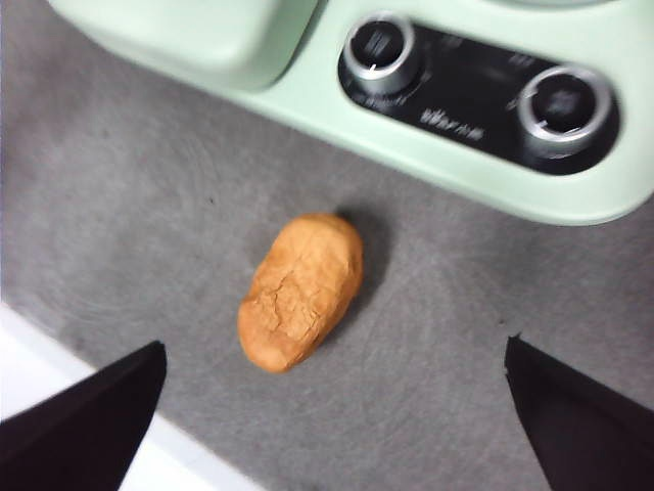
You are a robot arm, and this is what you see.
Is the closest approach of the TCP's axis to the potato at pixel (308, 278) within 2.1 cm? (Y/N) N
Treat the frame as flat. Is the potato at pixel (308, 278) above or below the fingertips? above
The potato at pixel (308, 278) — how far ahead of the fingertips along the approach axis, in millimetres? 114
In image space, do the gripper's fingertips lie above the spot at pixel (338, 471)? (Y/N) Y
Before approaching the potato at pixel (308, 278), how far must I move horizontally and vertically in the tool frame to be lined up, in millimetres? 15 to the left and 32 down
